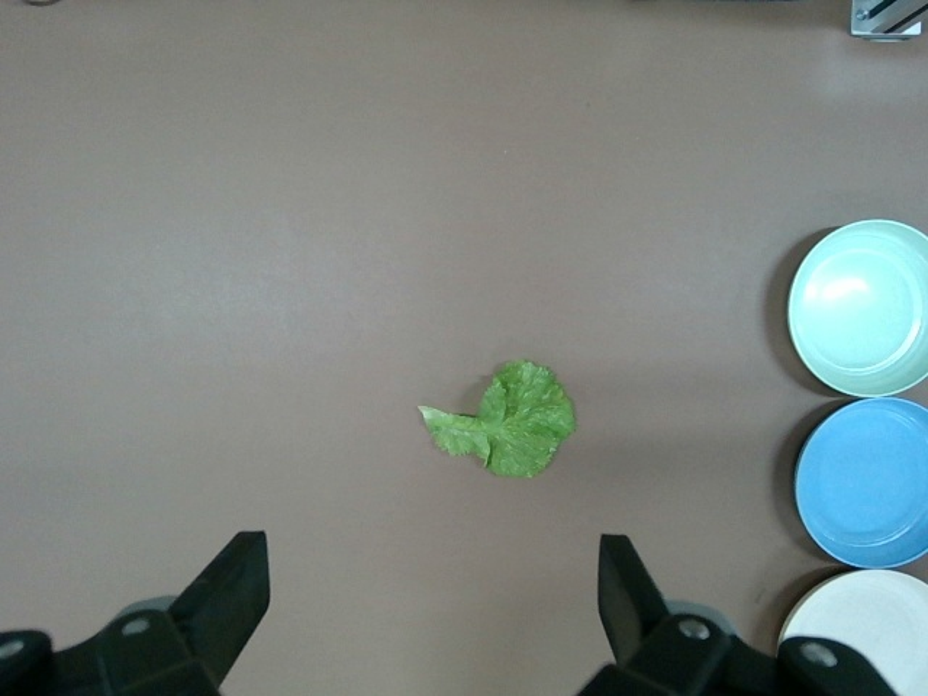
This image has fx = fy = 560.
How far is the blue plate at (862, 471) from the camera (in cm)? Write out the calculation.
Real size: about 19.3 cm
Opposite edges: (861, 400), (861, 566)
Size in the image = 566 - 400 = 166 px
Distance from the camera = focal length * real size / size in the image = 560 * 19.3 / 166 = 65.1 cm
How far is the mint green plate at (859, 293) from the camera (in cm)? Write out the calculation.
Real size: about 19.3 cm
Opposite edges: (857, 222), (857, 395)
Size in the image = 395 - 222 = 173 px
Distance from the camera = focal length * real size / size in the image = 560 * 19.3 / 173 = 62.5 cm
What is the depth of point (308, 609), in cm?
63.6
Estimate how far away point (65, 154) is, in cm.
59.8
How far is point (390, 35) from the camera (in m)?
0.609
